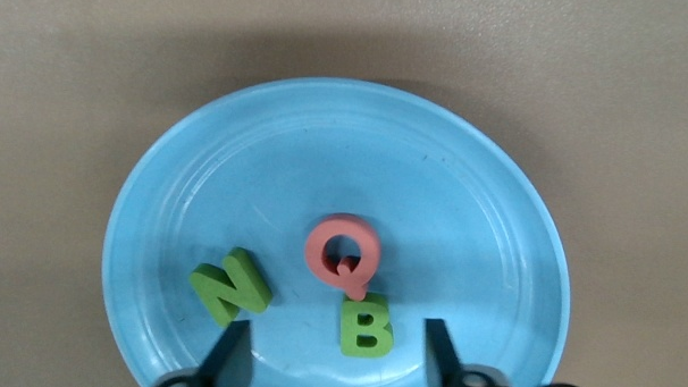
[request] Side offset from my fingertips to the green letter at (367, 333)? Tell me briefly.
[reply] I'd say 0.5 inches to the right.
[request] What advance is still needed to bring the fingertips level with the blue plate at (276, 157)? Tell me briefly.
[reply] Something like 1.0 inches.
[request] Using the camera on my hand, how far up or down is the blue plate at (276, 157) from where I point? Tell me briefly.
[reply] 2.6 inches up.
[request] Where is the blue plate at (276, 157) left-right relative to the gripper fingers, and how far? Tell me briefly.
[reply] Roughly 1.0 inches to the left for the blue plate at (276, 157).
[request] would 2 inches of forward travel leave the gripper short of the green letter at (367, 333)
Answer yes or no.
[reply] no
